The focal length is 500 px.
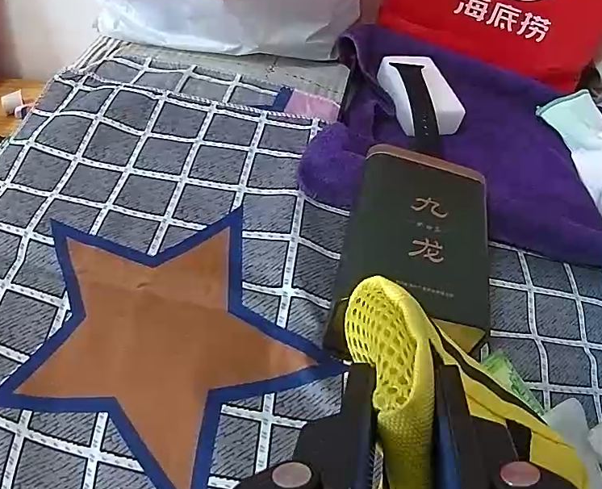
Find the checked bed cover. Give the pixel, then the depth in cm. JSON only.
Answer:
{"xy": [6, 461], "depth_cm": 20.4}

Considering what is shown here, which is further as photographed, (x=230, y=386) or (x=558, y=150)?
(x=558, y=150)

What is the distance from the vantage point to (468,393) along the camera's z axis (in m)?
0.105

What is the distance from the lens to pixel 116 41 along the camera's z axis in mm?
435

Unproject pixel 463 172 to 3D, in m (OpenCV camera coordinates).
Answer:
(0.102, -0.046, 0.299)

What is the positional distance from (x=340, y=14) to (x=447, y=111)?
0.141 meters

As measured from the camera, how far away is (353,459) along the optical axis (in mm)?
79

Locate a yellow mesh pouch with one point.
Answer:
[401, 372]

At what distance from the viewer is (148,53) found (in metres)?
0.423

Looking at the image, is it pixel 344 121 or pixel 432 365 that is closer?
pixel 432 365

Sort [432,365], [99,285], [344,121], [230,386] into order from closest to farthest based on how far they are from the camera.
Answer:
[432,365] → [230,386] → [99,285] → [344,121]

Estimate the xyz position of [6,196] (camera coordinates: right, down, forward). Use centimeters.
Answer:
(-20.8, -3.3, 30.2)

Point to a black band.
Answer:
(421, 98)

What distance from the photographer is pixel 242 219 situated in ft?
1.070

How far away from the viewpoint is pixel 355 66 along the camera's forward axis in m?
0.411

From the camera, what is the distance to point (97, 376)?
24.5cm

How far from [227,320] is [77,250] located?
0.347ft

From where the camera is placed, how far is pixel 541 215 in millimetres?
325

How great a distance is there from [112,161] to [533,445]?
1.081ft
